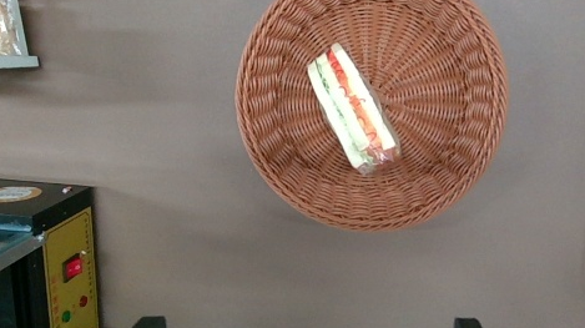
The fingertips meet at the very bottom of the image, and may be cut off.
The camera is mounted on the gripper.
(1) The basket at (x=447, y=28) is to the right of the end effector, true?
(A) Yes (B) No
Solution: A
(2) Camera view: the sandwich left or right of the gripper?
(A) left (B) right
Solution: B
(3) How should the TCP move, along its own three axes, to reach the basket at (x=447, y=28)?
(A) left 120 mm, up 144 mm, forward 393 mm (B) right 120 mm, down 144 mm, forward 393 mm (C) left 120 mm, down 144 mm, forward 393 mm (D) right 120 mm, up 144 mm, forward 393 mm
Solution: D
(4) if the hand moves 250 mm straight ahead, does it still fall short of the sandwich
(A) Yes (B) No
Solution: A
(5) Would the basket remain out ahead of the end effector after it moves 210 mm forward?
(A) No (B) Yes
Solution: B
